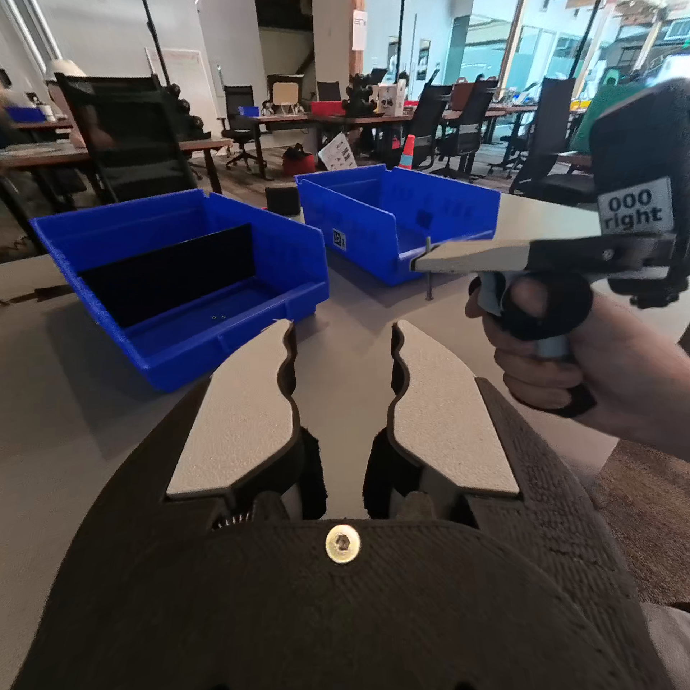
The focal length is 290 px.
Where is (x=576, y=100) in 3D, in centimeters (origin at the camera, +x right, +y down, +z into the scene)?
(393.1, -415.7, 492.0)

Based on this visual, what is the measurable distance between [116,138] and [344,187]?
5.776 ft

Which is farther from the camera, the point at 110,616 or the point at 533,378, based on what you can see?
the point at 533,378

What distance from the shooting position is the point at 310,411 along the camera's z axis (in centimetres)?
25.6

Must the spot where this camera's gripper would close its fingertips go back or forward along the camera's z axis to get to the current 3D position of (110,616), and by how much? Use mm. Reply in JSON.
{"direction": "back", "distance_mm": 101}

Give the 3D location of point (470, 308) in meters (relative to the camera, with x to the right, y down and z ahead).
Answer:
(0.087, -0.025, 0.202)

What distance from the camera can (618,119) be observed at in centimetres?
17.3

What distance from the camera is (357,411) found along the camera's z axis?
25.7cm

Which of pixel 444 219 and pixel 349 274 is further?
pixel 444 219

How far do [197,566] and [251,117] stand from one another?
15.472 feet

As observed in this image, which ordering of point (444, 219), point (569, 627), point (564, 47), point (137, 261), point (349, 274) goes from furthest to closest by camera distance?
point (564, 47), point (444, 219), point (349, 274), point (137, 261), point (569, 627)

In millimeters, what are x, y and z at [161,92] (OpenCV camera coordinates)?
(-982, -1352, 1550)

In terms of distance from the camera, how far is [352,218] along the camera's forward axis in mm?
424

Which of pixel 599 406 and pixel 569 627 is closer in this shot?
pixel 569 627

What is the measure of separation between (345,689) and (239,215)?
1.483ft

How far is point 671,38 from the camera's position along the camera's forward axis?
434.0 centimetres

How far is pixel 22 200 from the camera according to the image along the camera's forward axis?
5.938ft

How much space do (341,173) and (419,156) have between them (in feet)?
9.522

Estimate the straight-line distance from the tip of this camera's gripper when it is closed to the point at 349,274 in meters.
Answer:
0.326

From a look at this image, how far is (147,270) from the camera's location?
0.324 m

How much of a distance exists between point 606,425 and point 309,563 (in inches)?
9.04

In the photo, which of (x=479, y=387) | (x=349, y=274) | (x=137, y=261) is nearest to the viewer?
(x=479, y=387)

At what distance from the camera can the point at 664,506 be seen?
0.869 meters

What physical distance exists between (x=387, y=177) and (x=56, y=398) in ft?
2.062

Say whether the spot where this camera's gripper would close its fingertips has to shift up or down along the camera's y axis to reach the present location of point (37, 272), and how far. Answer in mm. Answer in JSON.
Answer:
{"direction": "up", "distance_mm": 106}

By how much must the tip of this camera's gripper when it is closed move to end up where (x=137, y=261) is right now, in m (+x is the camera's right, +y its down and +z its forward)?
(-0.224, -0.080, 0.170)

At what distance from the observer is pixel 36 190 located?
2.855 m
